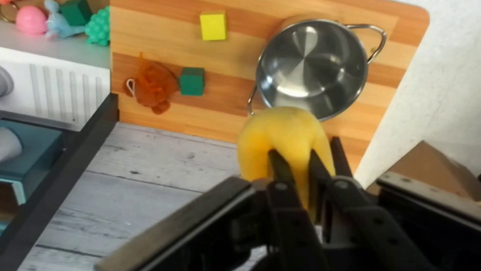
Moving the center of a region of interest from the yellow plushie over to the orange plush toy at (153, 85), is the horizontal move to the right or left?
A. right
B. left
B
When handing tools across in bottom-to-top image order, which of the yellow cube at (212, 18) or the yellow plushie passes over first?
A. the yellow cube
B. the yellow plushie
B
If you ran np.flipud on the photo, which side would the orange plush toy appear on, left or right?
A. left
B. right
A
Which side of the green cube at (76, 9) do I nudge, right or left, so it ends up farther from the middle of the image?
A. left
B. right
B
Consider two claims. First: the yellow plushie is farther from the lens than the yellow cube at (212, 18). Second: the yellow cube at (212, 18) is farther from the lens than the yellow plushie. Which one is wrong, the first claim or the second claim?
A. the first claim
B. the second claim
A
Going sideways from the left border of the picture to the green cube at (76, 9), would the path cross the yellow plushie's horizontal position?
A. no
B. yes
A
